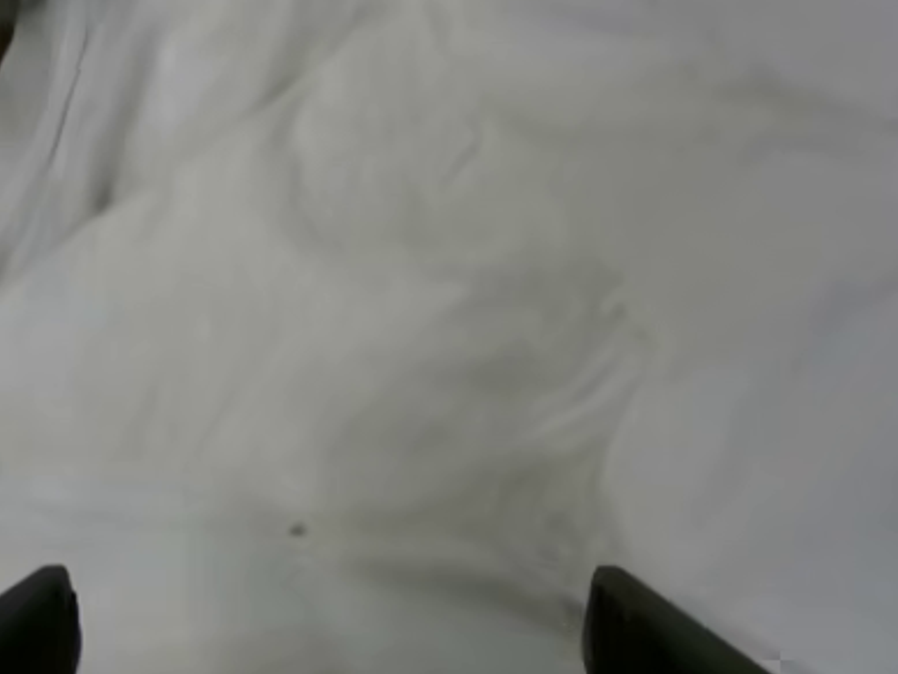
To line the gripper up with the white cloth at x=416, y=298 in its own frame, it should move 2.6 cm to the right and 2.5 cm down.
